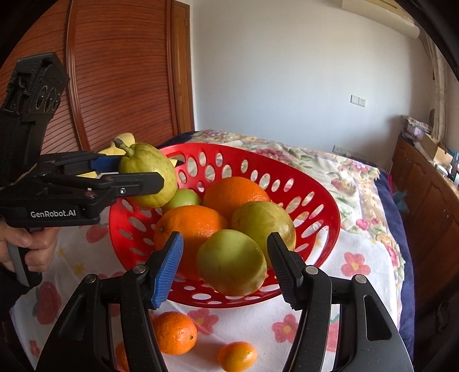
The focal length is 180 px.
<question>Could you figure out which of the floral cloth located at <358, 257> and the green fruit located at <232, 262> is farther away?</question>
<answer>floral cloth</answer>
<question>Less than 1000 millimetres between the lens and the surface at <222, 91>?</question>
<answer>no</answer>
<question>Range to the surface at <262, 79> in mm? Leave out the unit.</question>
<answer>1588</answer>
<question>Which has the larger distance to the camera, the surface at <375, 178> or the surface at <300, 216>?</question>
<answer>surface at <375, 178></answer>
<question>Could you estimate how far the surface at <243, 97> is from the camera in mm? Leave out the unit.</question>
<answer>1810</answer>
